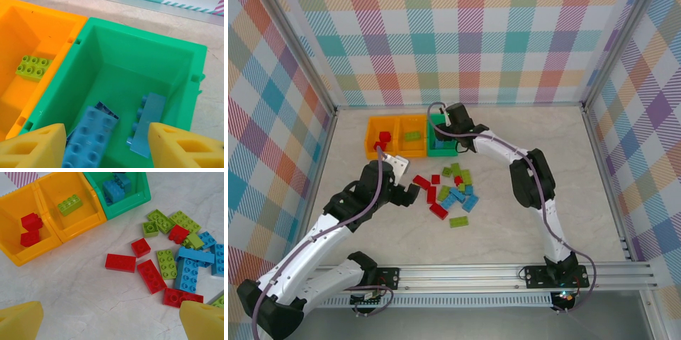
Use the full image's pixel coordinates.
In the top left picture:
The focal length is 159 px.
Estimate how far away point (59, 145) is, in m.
0.083
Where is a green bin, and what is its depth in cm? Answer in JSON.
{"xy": [138, 34], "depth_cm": 15.5}
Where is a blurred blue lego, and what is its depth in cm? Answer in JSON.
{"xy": [88, 138], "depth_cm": 14.9}
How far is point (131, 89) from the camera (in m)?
0.209
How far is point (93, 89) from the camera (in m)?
0.216
